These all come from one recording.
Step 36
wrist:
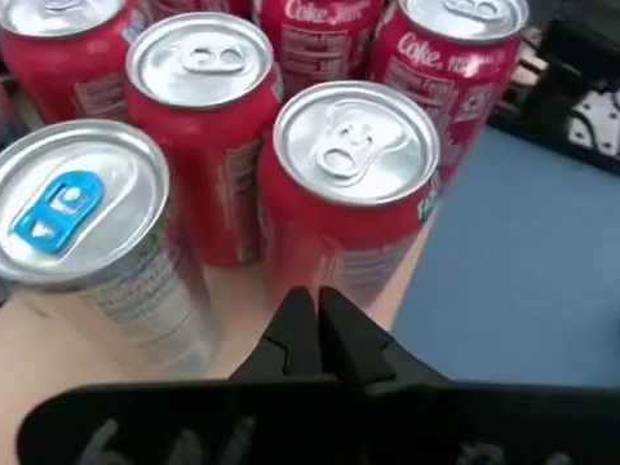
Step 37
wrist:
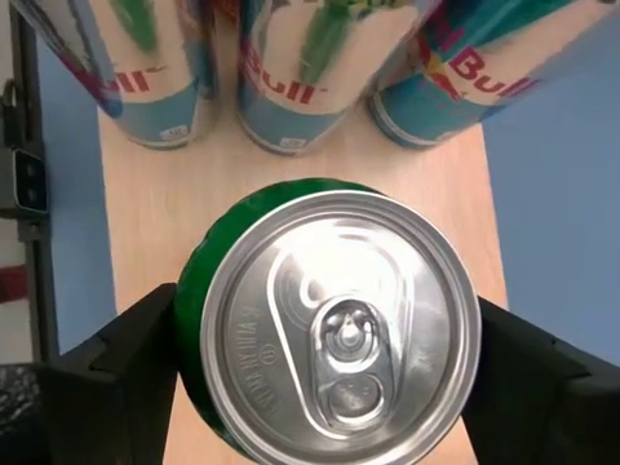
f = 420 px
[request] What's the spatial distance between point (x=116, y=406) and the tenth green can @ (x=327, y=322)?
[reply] 36 mm
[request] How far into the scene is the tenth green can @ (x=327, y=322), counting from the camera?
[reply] 74 mm
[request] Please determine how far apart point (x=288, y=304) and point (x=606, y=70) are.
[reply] 479 mm
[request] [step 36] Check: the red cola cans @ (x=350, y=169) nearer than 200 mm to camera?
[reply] yes
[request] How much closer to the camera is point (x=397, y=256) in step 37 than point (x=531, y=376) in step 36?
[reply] 299 mm
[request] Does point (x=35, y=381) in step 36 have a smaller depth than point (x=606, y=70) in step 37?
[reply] yes
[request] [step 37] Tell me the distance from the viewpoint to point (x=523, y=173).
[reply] 381 mm
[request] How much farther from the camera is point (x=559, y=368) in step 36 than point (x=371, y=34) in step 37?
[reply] 284 mm
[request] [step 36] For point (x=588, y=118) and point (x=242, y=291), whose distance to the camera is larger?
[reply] point (x=588, y=118)
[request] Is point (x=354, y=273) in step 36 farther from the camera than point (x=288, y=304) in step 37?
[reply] yes
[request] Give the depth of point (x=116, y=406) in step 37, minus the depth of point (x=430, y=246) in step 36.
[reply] -378 mm
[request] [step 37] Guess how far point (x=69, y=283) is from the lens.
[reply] 308 mm
